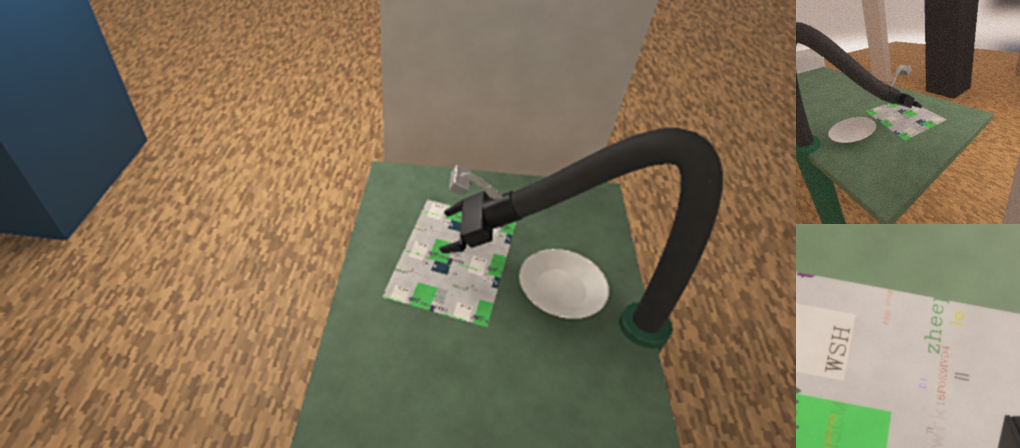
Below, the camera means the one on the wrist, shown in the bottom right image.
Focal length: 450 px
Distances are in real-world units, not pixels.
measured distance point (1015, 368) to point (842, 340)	77 mm
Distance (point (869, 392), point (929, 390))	26 mm
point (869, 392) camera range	189 mm
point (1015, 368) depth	205 mm
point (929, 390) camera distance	194 mm
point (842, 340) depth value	194 mm
